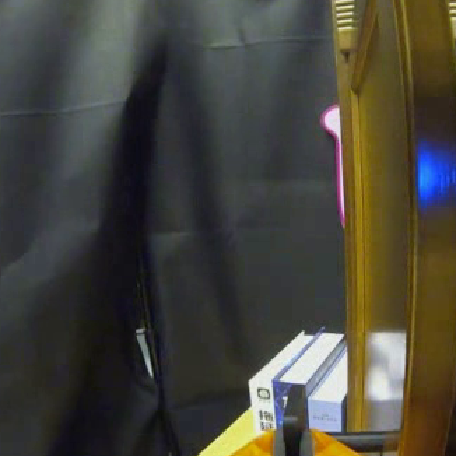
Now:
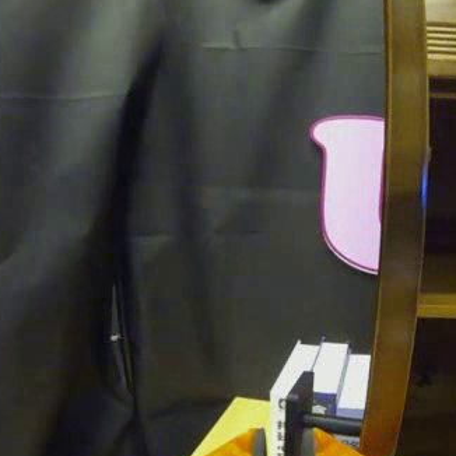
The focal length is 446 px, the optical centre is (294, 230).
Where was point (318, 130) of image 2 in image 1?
[328, 119]
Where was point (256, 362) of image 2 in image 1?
hidden
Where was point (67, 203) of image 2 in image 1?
[75, 204]
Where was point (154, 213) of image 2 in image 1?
[171, 210]
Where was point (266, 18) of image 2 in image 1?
[267, 13]
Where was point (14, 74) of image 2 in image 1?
[17, 93]
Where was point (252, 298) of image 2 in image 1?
[275, 290]
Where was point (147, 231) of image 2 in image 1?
[165, 227]
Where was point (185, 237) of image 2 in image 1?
[204, 231]
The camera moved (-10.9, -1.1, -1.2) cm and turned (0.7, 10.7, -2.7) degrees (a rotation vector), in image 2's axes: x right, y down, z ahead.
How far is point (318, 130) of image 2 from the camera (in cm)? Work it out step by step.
In image 1: (328, 119)
Lens distortion: too large to triangulate
Depth ≈ 72.5 cm
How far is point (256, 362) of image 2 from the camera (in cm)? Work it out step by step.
In image 1: hidden, so can't triangulate
Depth ≈ 78.6 cm
